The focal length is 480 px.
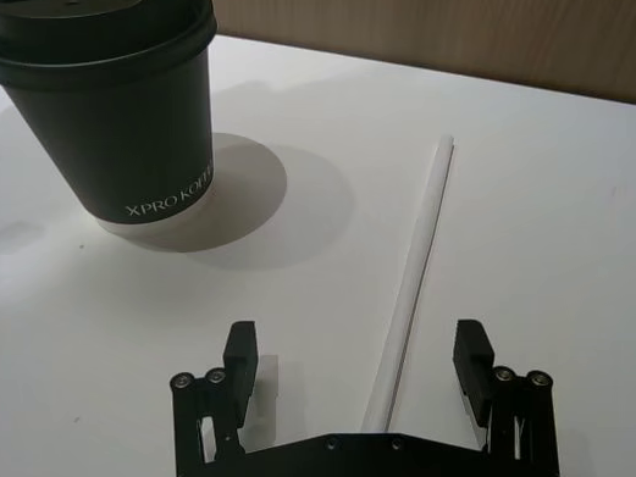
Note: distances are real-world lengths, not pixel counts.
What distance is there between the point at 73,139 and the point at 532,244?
0.215m

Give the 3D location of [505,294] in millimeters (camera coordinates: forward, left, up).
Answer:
(220, -87, -26)

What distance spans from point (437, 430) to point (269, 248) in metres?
0.111

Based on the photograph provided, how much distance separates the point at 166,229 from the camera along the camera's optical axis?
239 mm

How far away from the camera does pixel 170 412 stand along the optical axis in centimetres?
18.0

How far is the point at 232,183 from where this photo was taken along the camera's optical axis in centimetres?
26.6

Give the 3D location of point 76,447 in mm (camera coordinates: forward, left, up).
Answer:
(171, 86, -75)

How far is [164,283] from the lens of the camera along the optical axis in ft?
0.720

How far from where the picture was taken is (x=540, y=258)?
9.25 inches

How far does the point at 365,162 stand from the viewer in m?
0.280

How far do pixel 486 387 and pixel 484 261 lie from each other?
0.095m

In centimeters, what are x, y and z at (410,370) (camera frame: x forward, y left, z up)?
(19.3, -3.7, -5.3)

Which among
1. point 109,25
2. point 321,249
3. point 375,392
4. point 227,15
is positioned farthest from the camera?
point 227,15

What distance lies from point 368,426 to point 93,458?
0.322ft

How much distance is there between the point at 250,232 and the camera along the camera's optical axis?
0.243 meters

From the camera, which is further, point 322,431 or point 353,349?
point 353,349

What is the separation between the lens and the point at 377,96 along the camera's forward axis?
32.6cm

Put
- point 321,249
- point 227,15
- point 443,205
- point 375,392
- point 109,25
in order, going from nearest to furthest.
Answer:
point 109,25, point 375,392, point 321,249, point 443,205, point 227,15

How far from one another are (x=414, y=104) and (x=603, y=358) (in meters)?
0.195

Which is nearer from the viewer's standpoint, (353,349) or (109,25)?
(109,25)

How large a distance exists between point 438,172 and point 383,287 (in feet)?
0.295

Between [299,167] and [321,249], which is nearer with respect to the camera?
[321,249]

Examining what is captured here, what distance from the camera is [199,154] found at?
218 mm
